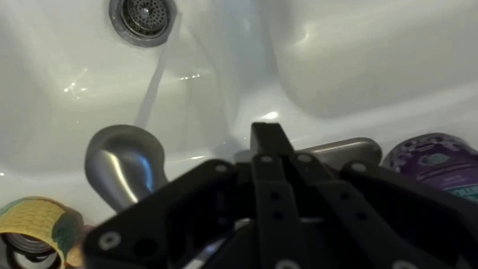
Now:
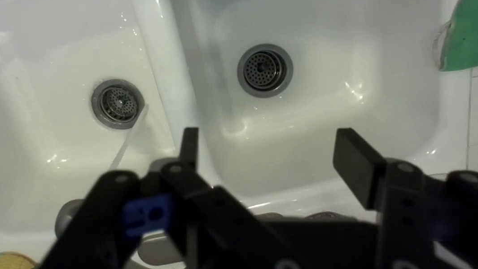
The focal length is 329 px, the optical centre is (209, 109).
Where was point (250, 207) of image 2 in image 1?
[328, 133]
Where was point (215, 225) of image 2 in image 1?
on the gripper
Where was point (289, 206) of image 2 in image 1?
[381, 129]
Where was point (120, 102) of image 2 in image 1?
[145, 10]
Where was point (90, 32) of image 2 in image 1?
out of view
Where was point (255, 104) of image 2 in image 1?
[322, 3]
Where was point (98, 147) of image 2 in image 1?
[124, 72]
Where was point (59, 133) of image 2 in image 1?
[73, 56]
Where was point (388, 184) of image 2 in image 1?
on the gripper
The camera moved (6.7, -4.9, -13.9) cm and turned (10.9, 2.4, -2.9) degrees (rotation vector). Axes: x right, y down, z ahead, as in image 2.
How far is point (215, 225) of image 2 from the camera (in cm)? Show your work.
Match in image 1: it moves with the camera, so can't triangulate
Estimated depth ≈ 8.5 cm
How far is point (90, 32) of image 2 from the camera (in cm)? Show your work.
Match in image 1: out of view, so can't triangulate
Estimated depth ≈ 65.5 cm
